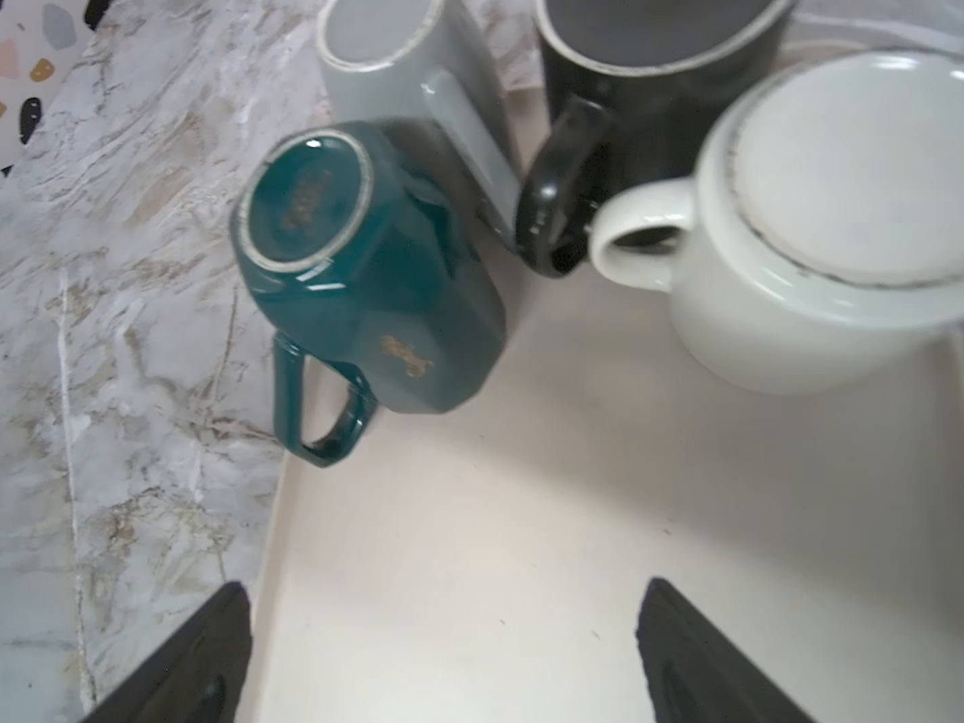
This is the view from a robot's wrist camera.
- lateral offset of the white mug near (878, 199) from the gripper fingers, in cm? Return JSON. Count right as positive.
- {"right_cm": 11.1}
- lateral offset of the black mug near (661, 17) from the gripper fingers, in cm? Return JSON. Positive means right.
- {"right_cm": 6.4}
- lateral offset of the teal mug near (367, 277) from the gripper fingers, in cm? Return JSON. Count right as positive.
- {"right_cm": -2.4}
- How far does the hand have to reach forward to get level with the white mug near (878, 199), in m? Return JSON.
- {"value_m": 0.059}
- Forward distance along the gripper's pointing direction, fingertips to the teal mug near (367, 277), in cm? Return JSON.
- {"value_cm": 6.5}
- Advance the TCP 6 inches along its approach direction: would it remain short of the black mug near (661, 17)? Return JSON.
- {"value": false}
